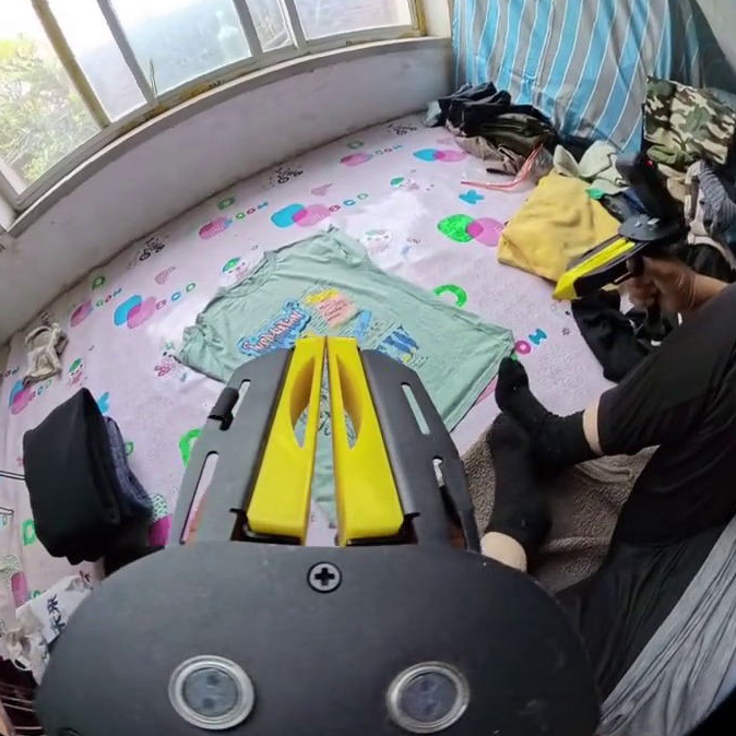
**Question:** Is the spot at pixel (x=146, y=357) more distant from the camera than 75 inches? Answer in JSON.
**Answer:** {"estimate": false}

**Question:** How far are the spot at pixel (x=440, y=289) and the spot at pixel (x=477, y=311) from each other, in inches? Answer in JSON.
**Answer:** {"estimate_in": 4.6}

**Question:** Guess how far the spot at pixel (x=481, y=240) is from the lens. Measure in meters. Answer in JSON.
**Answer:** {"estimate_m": 0.887}

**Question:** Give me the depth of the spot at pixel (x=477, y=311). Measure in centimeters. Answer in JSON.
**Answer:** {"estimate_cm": 76.4}

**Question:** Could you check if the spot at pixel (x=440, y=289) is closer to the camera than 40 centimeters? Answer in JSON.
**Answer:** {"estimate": false}

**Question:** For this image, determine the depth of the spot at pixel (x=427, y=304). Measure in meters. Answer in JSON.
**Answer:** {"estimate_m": 0.785}

